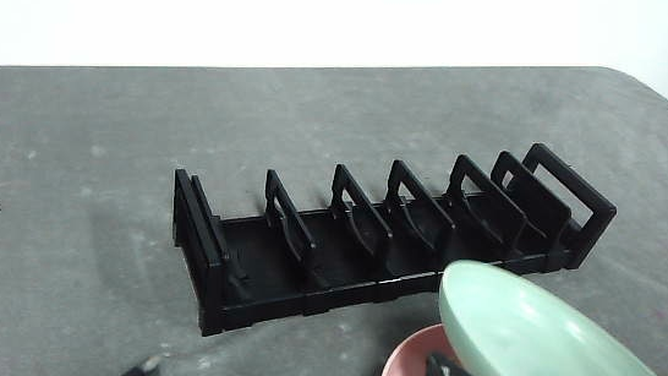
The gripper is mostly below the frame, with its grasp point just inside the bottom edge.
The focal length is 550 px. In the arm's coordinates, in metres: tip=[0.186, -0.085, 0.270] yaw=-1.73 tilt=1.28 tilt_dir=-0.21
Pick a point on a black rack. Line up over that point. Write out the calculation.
Black rack: pixel (382, 233)
Where the gripper would land: below the picture
Gap right in the picture ≈ 0.098 m
Gap up in the picture ≈ 0.288 m
Picture right, in the arm's axes = (cos(yaw), sin(yaw)) = (cos(-1.73), sin(-1.73)) = (-0.159, -0.987)
Picture up, in the arm's axes = (-sin(yaw), cos(yaw)) = (0.987, -0.159)
Move = gap right × picture right + gap up × picture up = 0.098 × (-0.159, -0.987) + 0.288 × (0.987, -0.159) = (0.269, -0.143) m
New position = tip + move = (0.186, -0.085) + (0.269, -0.143) = (0.455, -0.228) m
Distance to move = √(0.269² + (-0.143)²) = 0.305 m
Already lined up (within 0.02 m)? 0.305 ≥ 0.02, so no
